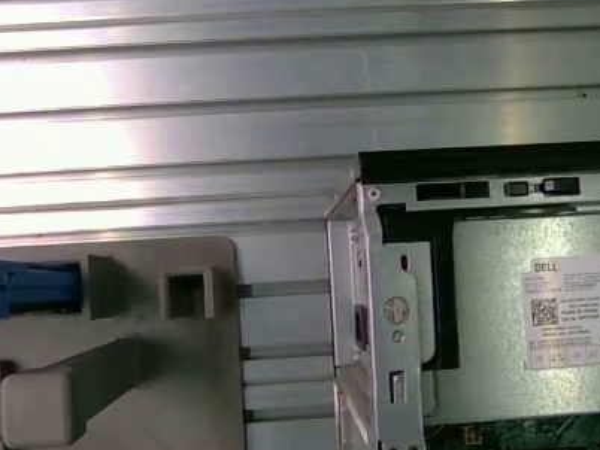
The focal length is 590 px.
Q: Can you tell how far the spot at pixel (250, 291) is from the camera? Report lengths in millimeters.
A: The camera is 376 mm from the spot at pixel (250, 291).
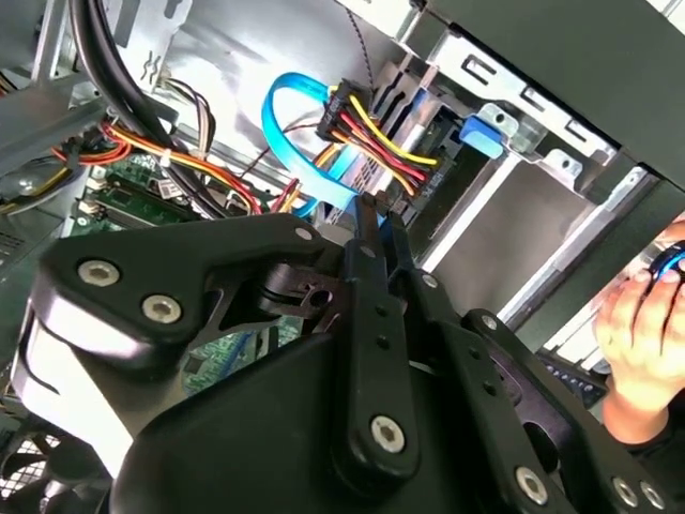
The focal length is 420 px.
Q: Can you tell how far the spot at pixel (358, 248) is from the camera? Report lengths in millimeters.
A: The camera is 119 mm from the spot at pixel (358, 248).
